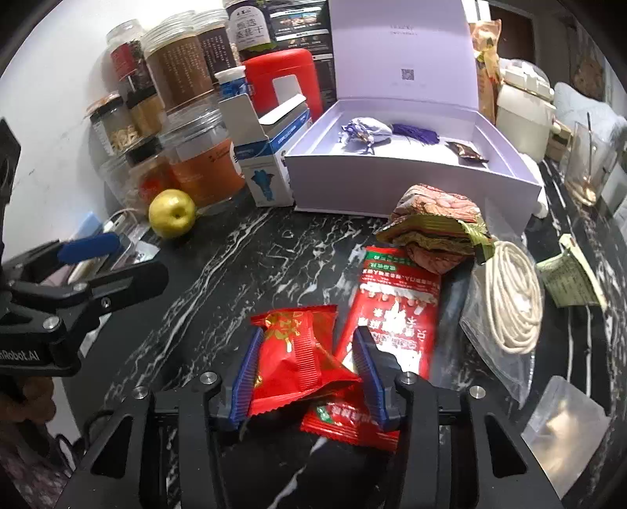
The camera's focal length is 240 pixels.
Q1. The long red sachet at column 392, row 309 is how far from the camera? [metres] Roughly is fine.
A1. About 0.13 m.

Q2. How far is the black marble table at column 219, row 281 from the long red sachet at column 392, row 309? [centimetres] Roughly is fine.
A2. About 13 cm.

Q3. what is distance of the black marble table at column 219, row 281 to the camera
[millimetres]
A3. Close to 188 mm.

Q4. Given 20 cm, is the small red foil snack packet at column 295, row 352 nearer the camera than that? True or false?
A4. true

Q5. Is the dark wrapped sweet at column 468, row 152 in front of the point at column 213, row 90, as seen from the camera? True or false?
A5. false

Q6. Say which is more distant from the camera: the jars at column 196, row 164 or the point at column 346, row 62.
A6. Probably the point at column 346, row 62.

